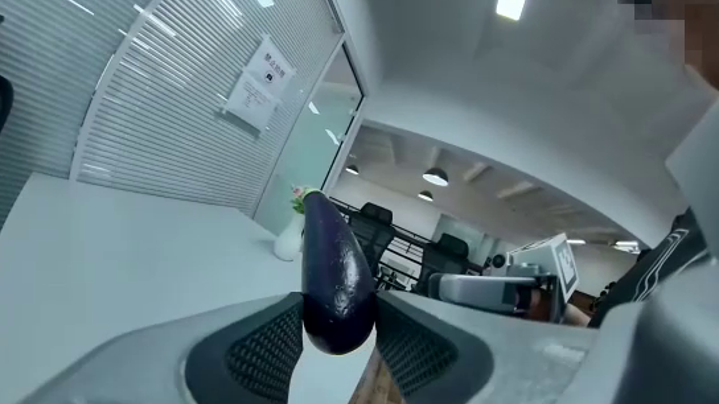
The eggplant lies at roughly 101 mm from the camera.
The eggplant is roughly 38 mm across.
